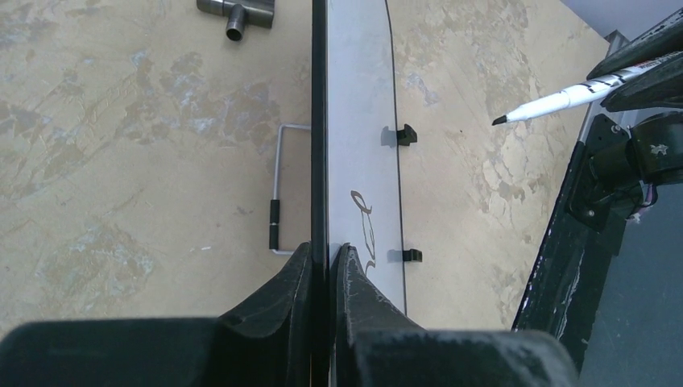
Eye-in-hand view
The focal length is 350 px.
**Question:** How much more depth does the spot at (509,260) have than the spot at (17,303)?
**Answer:** 16.9 centimeters.

**Question:** What's the spatial distance between the spot at (648,70) and the spot at (509,260)?
**Answer:** 36.1 centimeters.

**Question:** Looking at this photo, what's the depth of the spot at (648,70)?
**Answer:** 15.4 centimeters.

